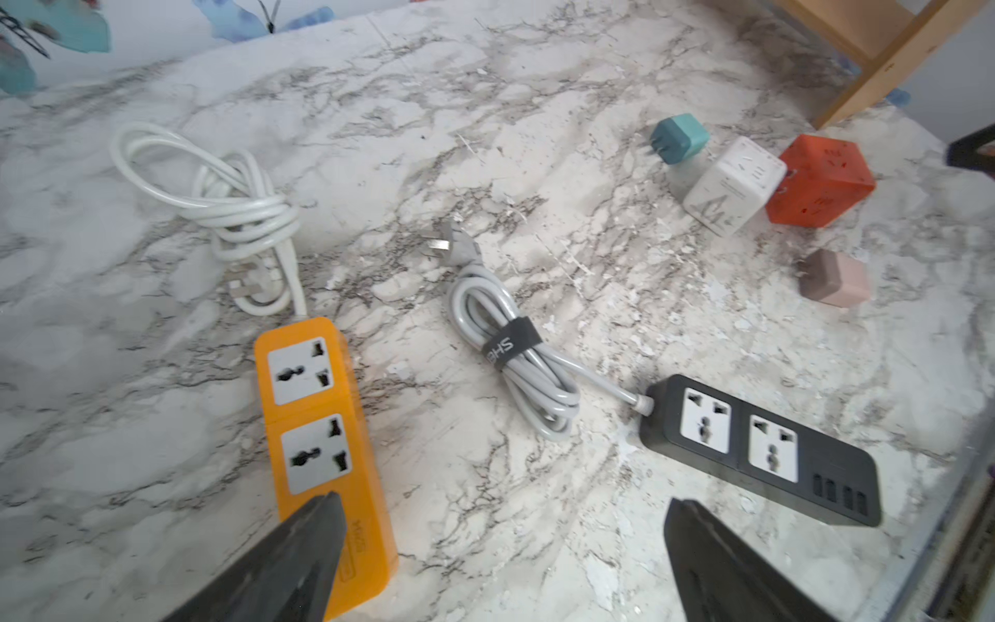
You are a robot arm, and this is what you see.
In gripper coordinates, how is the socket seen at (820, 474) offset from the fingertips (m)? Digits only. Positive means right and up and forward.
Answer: (0.219, -0.111, 0.106)
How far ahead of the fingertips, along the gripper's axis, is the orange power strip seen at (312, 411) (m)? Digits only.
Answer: 0.103
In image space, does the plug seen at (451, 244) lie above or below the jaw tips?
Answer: above
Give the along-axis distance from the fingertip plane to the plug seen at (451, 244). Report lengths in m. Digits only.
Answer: 0.224
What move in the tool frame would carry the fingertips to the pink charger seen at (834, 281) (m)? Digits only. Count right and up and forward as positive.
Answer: (0.302, -0.029, 0.234)
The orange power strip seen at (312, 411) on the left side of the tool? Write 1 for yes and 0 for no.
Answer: 1
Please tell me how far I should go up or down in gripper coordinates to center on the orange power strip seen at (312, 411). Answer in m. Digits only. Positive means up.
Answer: -0.056
